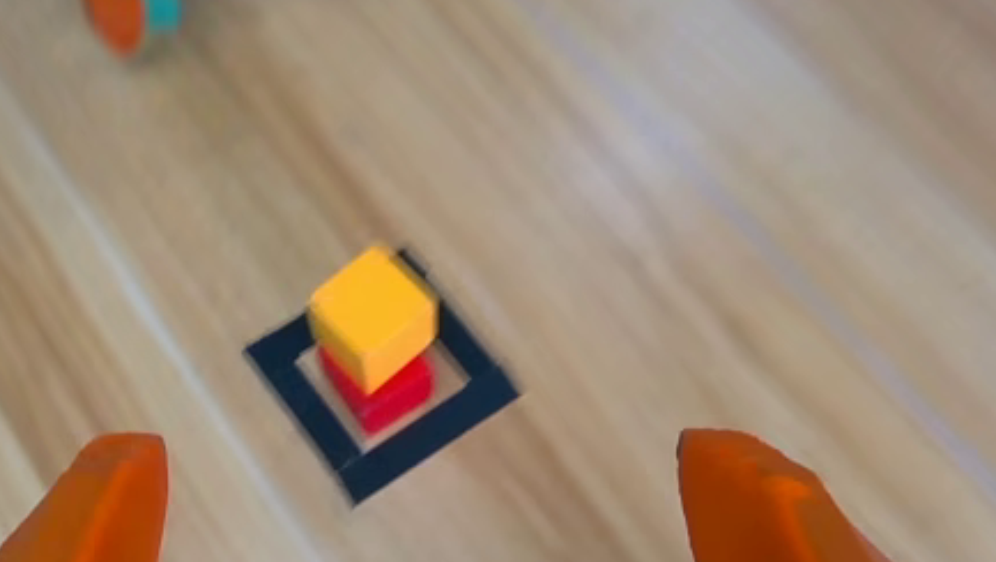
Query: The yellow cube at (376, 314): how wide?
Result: 5.1 cm
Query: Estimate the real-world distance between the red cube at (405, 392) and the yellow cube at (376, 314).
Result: 6.1 cm
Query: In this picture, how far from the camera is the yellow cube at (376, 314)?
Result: 38.0 cm
